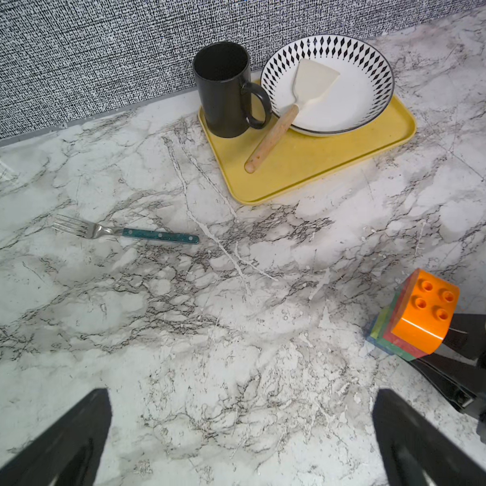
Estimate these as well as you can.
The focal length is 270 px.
(1) How distant is the yellow plastic tray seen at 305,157 from the gripper fingertips?
A: 38 cm B: 18 cm
Solution: A
(2) how much distance between gripper fingers and the wooden handle seen at 278,130
A: 16 cm B: 31 cm
Solution: B
(3) Give the end-effector-frame move to the black mug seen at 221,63, all three parts.
A: 2 cm to the left, then 14 cm down, then 42 cm forward B: 2 cm to the left, then 14 cm up, then 42 cm forward C: 2 cm to the right, then 14 cm up, then 42 cm forward D: 2 cm to the right, then 14 cm down, then 42 cm forward
Solution: B
(4) I want to know the distance between the gripper fingertips and the teal handle seen at 135,233.
A: 33 cm B: 16 cm C: 23 cm
Solution: A
